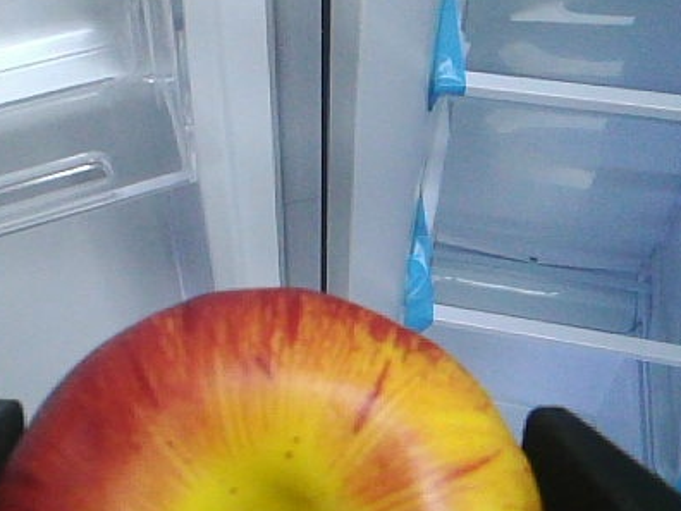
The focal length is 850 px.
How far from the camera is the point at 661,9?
892 millimetres

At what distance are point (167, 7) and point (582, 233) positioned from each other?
37.14 inches

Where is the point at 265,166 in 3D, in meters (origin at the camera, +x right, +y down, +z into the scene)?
(-0.031, -0.037, 0.352)

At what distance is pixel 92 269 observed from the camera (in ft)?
1.241

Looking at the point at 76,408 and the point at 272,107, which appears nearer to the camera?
the point at 76,408

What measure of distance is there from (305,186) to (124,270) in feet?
0.308

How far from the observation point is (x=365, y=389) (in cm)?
9.9

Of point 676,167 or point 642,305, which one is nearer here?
point 676,167

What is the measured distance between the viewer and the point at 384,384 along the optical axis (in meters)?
0.100

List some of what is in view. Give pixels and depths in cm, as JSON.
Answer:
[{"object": "apple", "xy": [265, 506], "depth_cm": 9.4}]

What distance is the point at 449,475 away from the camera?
9.6 centimetres

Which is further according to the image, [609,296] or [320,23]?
[609,296]

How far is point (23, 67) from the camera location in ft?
0.919

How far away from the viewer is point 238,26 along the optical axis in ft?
0.965

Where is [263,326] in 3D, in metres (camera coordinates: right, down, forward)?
(-0.009, 0.009, 0.102)

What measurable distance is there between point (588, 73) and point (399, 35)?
54.5cm

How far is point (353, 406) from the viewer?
0.320 feet

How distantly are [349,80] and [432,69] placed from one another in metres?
0.179
